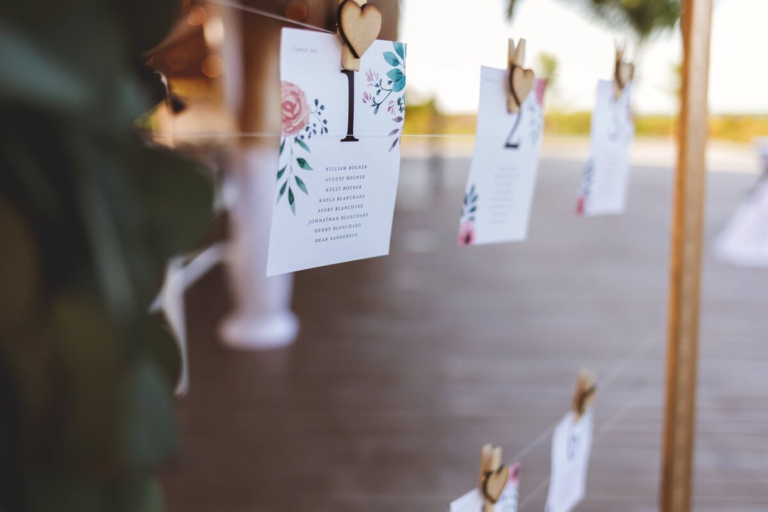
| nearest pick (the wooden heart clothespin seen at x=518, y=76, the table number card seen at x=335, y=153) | the table number card |
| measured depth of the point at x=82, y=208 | 300 millimeters |
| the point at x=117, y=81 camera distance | 300 millimeters |
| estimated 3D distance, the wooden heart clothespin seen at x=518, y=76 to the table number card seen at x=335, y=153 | 198 millimeters |
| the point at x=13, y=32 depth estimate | 287 millimeters |
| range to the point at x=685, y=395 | 863 millimeters |
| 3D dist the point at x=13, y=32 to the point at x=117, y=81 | 37 millimeters |
